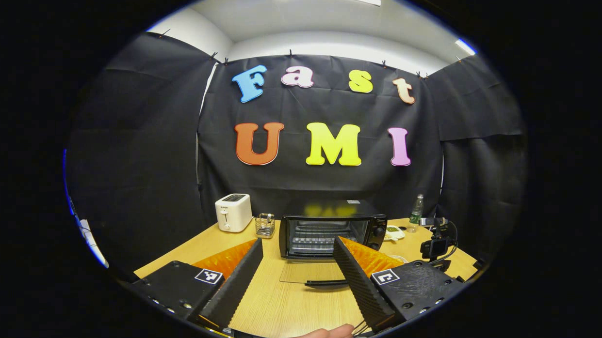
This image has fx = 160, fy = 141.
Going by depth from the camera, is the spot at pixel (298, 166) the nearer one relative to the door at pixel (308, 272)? Nope.
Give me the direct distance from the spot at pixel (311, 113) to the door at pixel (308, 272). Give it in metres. Roughly 0.909 metres.
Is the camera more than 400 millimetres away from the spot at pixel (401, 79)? Yep.
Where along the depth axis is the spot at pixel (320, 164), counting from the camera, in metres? Roughly 0.880 metres.
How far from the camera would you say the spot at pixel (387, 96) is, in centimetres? Roughly 86.8 centimetres.
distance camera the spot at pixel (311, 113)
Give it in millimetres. Roughly 897 millimetres.
